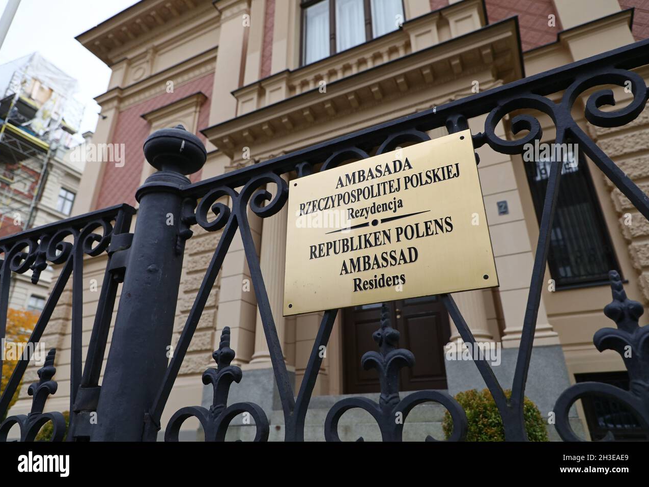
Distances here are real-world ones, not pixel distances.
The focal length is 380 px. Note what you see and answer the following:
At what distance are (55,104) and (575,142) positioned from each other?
3606 centimetres

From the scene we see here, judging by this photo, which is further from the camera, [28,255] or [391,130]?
[28,255]

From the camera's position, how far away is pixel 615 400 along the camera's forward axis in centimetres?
85

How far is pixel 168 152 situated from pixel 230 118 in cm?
781

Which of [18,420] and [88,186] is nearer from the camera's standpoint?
[18,420]

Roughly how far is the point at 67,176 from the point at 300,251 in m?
30.0

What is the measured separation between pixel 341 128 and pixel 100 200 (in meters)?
8.02

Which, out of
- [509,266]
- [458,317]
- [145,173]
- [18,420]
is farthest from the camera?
[145,173]

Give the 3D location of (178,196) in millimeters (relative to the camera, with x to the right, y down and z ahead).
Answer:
(-633, -202, 1666)

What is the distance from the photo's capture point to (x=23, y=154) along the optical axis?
78.0 ft

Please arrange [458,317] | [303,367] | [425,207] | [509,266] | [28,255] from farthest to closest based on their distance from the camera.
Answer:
[303,367], [509,266], [28,255], [425,207], [458,317]

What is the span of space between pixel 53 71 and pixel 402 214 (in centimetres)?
3750

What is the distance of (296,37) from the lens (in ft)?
30.2

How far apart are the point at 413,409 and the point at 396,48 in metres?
6.46

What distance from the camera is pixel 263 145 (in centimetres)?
776

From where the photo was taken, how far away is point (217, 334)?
6837 millimetres

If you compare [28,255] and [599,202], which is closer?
[28,255]

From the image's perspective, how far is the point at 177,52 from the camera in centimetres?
1188

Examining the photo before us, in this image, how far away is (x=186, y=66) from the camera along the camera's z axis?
11.3 metres

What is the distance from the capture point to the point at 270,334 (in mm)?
1249

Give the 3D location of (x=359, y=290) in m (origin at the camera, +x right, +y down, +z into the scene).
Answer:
(0.11, 0.15, 1.22)

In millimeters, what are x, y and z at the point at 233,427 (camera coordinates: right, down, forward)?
(-1301, 2636, 5523)

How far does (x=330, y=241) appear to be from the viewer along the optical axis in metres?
1.34
